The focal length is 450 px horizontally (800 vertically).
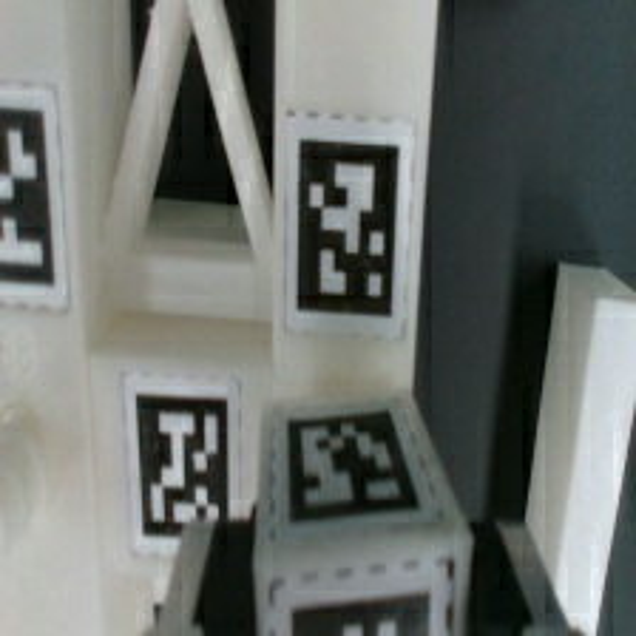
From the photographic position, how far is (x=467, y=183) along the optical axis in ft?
0.617

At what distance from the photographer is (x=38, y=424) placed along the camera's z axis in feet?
0.333

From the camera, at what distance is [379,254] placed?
0.313 feet

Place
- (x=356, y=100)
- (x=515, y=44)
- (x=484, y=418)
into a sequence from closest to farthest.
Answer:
(x=356, y=100) < (x=515, y=44) < (x=484, y=418)

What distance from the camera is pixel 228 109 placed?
10.0 centimetres

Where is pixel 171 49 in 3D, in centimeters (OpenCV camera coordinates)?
(-3.3, -3.3, 9.9)

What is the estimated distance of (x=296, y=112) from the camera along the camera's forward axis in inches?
3.57

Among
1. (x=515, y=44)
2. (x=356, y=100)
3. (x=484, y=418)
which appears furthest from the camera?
(x=484, y=418)

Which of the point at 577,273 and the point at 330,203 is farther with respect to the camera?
the point at 577,273

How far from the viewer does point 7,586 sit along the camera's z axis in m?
0.108

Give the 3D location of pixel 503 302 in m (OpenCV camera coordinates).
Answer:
(0.079, -0.003, 0.197)

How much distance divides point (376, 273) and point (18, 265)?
7.6 centimetres

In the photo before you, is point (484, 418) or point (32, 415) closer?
point (32, 415)

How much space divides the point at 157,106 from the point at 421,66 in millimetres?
57

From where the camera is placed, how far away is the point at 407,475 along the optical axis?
72mm

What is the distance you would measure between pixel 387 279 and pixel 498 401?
12.9cm

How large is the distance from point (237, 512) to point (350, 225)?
4.7 centimetres

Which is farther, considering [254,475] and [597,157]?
[597,157]

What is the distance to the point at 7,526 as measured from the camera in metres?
0.091

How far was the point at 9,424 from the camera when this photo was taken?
0.098 meters

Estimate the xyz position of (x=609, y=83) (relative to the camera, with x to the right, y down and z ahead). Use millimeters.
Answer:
(116, -52, 182)

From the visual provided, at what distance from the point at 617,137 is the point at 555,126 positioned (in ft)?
0.087

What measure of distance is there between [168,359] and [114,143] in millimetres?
34
